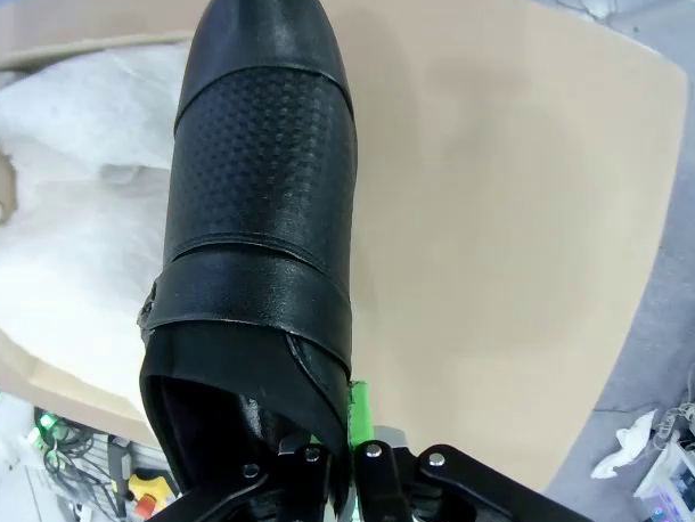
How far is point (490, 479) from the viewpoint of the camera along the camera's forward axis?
0.087 metres

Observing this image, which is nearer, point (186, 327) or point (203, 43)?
point (186, 327)

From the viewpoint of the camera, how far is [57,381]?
34.8cm

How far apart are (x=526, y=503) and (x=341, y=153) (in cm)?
11.7

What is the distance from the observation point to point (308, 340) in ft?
0.356

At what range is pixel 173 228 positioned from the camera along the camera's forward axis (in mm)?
124

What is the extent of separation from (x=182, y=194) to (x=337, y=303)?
6.0 centimetres

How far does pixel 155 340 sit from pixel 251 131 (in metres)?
0.068

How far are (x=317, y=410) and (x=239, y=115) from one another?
91 millimetres

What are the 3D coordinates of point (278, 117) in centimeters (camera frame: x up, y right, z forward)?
(4.5, -2.1, 12.4)

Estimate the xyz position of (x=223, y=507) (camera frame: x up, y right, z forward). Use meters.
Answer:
(-0.058, -0.030, 0.084)

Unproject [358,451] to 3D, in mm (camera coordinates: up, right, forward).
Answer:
(-50, 3, 101)

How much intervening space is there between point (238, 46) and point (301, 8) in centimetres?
2.9

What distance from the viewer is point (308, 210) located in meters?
0.122

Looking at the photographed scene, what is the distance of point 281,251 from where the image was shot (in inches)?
4.51

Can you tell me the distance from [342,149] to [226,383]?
8.3 centimetres

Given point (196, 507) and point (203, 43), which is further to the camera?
point (203, 43)

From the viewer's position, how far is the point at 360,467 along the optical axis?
3.70 inches

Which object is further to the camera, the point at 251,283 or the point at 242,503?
the point at 251,283

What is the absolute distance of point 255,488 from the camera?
9.0 centimetres

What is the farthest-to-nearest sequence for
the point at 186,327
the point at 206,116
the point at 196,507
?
the point at 206,116
the point at 186,327
the point at 196,507

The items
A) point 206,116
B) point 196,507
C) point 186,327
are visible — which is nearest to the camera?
point 196,507

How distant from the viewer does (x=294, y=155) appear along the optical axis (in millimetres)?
123
